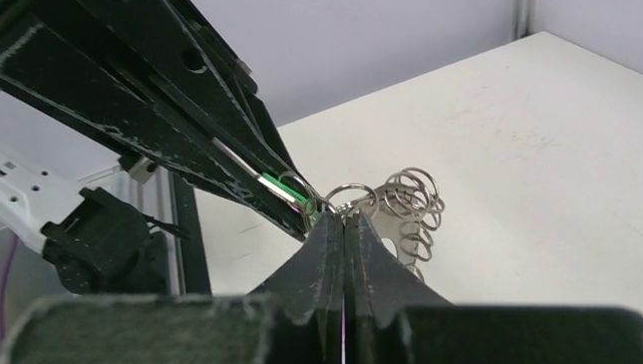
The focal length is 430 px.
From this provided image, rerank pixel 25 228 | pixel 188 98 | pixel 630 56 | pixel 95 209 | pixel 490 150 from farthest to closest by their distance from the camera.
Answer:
1. pixel 630 56
2. pixel 490 150
3. pixel 95 209
4. pixel 25 228
5. pixel 188 98

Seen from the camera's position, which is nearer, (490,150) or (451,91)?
(490,150)

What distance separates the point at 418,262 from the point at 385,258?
39.1 centimetres

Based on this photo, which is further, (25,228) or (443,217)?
(443,217)

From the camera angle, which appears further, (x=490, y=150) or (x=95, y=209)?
(x=490, y=150)

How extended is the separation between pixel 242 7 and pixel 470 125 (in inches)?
15.51

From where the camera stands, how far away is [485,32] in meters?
0.826

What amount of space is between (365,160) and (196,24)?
45.5 cm

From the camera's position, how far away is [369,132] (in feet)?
2.206

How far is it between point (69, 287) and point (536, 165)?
21.71 inches

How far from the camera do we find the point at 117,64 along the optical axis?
157 millimetres

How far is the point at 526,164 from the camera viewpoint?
546 millimetres

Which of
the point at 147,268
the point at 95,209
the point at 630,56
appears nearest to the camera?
the point at 95,209

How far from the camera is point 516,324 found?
0.103ft

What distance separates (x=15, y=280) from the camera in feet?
1.968

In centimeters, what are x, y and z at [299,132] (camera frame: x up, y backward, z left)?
(8.1, -71.4, 3.5)

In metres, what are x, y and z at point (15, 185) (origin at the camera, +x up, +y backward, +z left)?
(-0.002, -0.414, 0.280)

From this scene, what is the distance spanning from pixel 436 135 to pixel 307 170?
19.8cm

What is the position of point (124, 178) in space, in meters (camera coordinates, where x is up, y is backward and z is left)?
(0.006, -0.716, 0.315)

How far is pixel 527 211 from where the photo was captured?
491 mm

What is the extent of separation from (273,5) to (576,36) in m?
0.531

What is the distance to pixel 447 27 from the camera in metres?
0.797

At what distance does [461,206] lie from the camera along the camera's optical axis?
52.1cm
